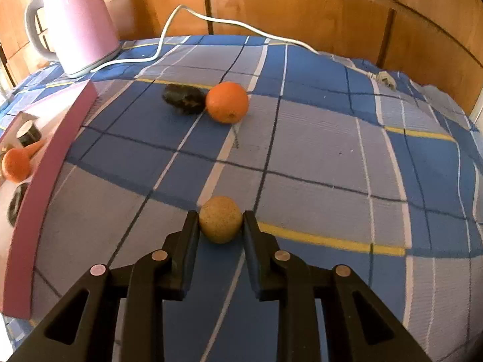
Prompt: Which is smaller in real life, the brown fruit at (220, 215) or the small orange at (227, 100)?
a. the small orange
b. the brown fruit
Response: b.

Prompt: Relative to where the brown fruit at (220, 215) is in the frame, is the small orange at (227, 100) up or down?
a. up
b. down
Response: a.

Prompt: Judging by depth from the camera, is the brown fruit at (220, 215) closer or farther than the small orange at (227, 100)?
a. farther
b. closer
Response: b.

